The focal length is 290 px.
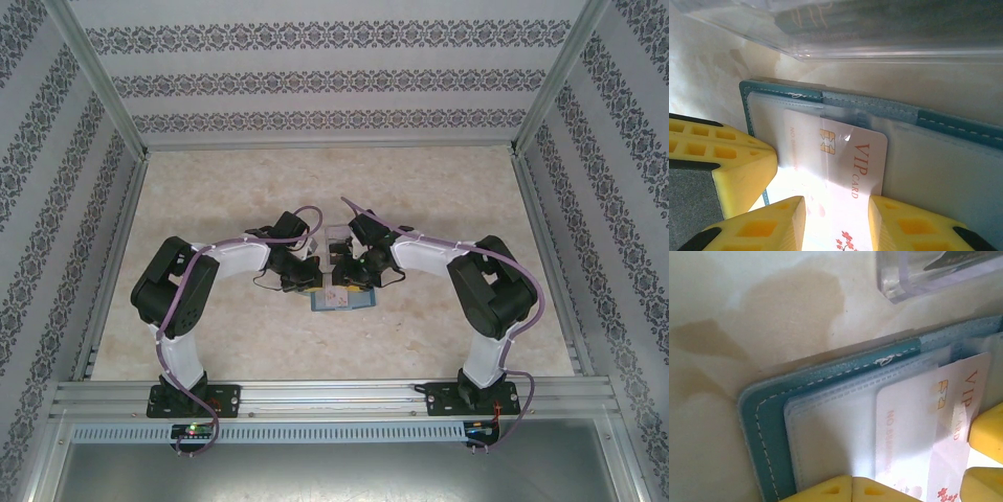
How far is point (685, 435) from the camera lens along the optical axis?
2.58 inches

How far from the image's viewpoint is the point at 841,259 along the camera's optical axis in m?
0.069

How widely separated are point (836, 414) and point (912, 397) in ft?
0.094

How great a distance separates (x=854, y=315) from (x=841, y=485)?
48mm

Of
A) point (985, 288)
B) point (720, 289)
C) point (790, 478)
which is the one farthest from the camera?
point (985, 288)

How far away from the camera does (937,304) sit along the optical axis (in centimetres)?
9.3

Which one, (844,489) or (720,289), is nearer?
(720,289)

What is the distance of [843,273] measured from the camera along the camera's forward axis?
0.234 feet

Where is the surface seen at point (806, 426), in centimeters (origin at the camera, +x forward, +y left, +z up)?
(7.4, 0.8, -1.3)

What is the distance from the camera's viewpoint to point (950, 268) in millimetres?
90

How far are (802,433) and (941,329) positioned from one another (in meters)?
0.058

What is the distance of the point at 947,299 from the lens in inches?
3.71

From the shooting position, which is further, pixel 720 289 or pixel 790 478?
pixel 790 478

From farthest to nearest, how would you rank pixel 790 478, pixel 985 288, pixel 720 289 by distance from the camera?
pixel 985 288 → pixel 790 478 → pixel 720 289

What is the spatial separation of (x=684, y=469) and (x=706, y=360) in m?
0.028

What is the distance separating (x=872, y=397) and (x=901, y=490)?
0.156 ft

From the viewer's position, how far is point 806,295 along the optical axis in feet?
0.225

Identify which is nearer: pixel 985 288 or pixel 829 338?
pixel 829 338

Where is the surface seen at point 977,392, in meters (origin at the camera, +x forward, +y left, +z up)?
(0.110, -0.056, -0.006)

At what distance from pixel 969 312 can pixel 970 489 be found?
0.204ft

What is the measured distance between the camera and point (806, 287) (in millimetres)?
68

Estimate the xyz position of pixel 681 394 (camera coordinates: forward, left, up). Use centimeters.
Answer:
(6.2, 3.3, -0.4)

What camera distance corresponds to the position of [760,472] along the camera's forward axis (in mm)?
74
